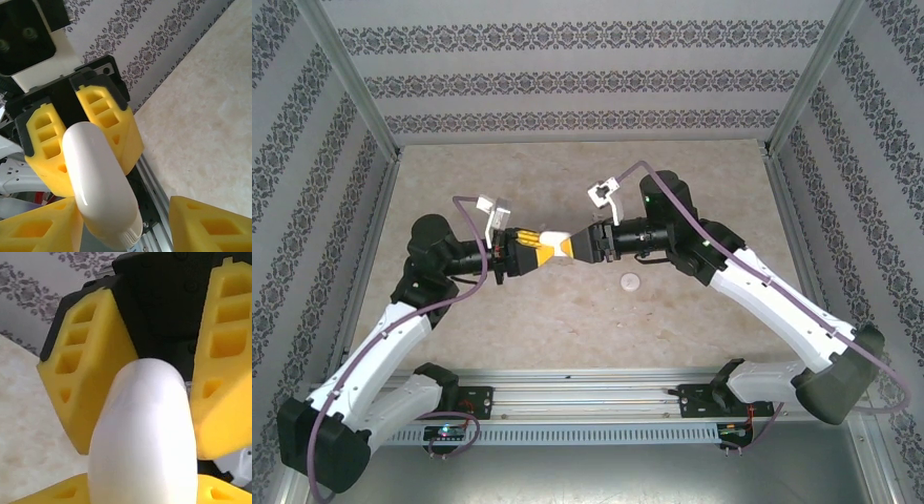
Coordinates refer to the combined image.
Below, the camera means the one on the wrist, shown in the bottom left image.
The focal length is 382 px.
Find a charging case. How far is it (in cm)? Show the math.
Position in the image: (141, 433)
Opposite edges: (88, 472), (196, 472)
Apparent size = 196 - 88 = 108 px
True size ≈ 2.1 cm
Depth = focal length * true size / apparent size = 382 * 2.1 / 108 = 7.4 cm
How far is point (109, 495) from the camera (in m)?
0.068
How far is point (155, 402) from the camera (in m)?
0.074
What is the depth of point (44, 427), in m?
0.604
